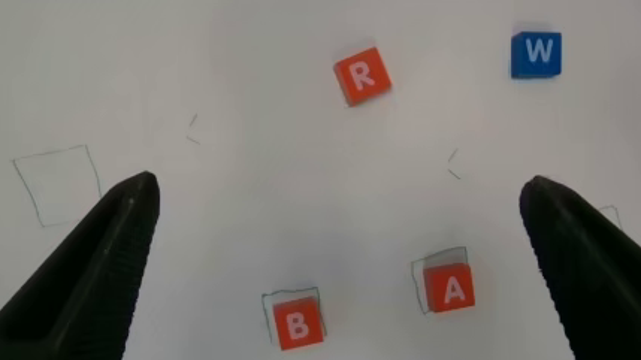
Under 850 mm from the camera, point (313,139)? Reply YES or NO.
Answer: YES
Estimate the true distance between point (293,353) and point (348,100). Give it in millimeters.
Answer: 182 mm
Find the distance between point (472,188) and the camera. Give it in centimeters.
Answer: Point (472,188) sits about 35.6 cm away.
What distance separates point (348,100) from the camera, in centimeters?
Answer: 34.2 cm or so.
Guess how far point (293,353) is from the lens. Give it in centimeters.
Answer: Depth: 33.5 cm.
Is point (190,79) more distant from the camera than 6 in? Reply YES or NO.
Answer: YES
